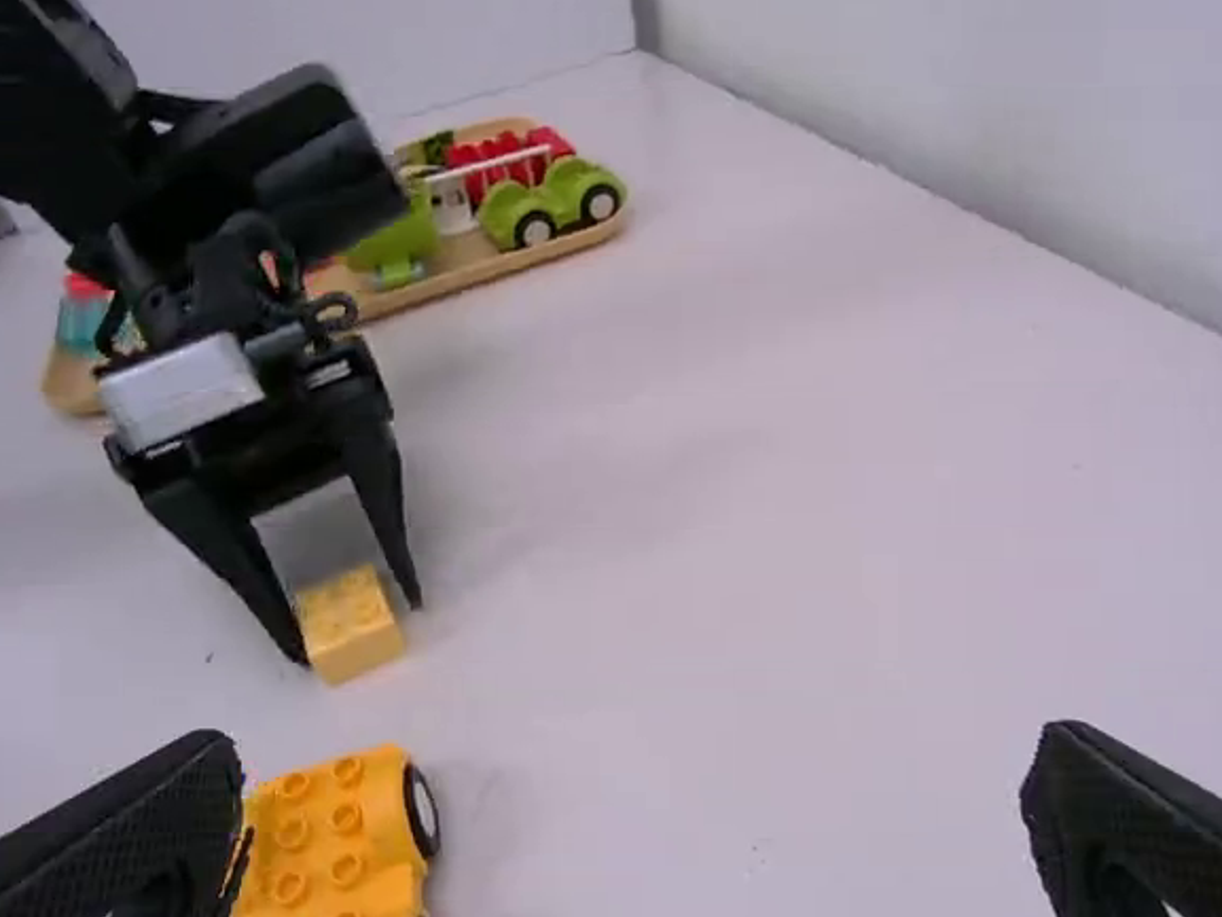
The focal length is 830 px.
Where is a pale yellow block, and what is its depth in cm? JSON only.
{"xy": [350, 630], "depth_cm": 30.6}
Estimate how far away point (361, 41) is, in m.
0.771
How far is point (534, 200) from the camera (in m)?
0.535
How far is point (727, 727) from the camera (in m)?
0.275
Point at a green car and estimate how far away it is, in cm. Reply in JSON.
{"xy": [581, 193], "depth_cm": 54.1}
